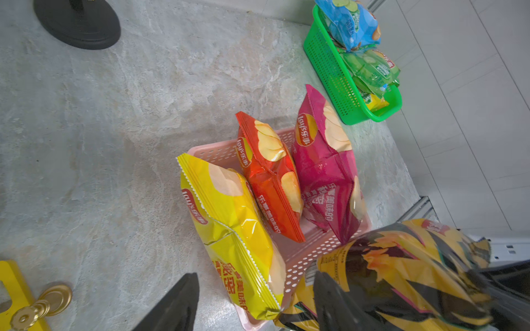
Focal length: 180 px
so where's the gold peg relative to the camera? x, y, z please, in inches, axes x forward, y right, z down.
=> (8.5, -9.3, 5.4)
